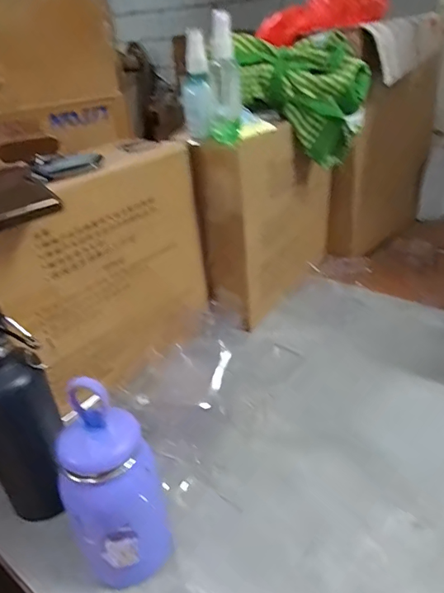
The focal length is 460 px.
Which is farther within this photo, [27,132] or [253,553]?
[27,132]

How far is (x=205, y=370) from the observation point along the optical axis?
0.535m

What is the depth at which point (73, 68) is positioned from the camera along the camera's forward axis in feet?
2.216

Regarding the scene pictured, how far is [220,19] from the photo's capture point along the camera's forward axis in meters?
0.518

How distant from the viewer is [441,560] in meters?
0.394

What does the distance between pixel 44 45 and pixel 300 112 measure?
36.8 centimetres

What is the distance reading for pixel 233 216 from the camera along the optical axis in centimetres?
61.0

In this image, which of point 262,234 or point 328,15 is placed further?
point 328,15

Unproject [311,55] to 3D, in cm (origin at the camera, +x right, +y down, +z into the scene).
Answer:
(12.2, -32.7, 63.1)

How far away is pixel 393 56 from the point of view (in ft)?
2.280

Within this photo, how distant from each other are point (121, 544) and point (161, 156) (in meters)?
0.409

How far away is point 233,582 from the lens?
0.387 meters

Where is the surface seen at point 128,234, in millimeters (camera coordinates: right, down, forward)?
(-111, -74, 552)

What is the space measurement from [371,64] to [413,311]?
0.399m

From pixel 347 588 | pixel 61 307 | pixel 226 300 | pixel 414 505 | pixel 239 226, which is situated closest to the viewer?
pixel 347 588

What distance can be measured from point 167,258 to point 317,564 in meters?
0.381

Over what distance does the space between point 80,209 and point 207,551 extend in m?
0.356

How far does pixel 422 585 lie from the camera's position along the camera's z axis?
37.7 cm

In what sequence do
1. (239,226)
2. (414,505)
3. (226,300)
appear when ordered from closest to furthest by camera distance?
1. (414,505)
2. (239,226)
3. (226,300)

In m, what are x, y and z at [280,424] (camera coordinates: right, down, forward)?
(0.067, 0.146, 0.532)

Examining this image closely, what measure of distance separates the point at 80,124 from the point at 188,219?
24.9 centimetres

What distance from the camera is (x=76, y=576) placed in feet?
1.314
